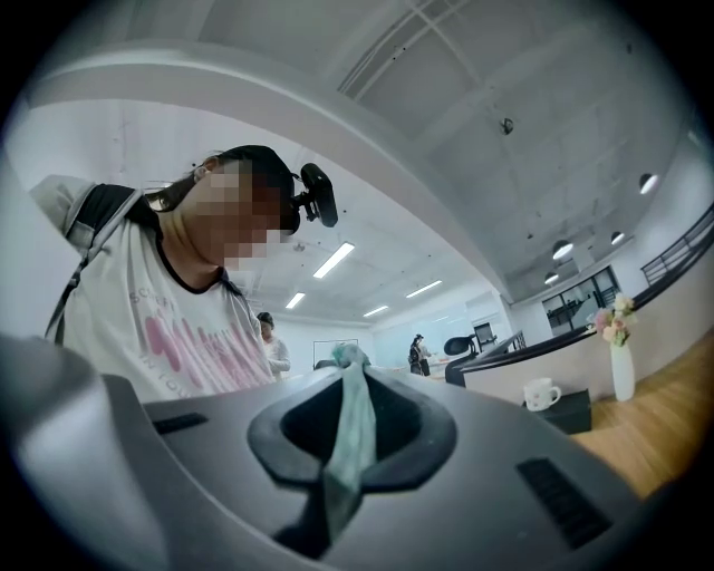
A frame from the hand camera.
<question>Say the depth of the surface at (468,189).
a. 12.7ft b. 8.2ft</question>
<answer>b</answer>
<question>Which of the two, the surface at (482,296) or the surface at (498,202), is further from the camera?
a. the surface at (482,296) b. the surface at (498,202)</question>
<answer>a</answer>
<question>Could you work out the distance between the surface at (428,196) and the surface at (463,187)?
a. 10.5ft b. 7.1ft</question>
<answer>b</answer>
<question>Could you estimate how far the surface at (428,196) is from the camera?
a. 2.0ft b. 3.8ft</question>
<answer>b</answer>
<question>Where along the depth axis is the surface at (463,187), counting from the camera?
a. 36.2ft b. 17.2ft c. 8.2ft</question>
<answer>c</answer>
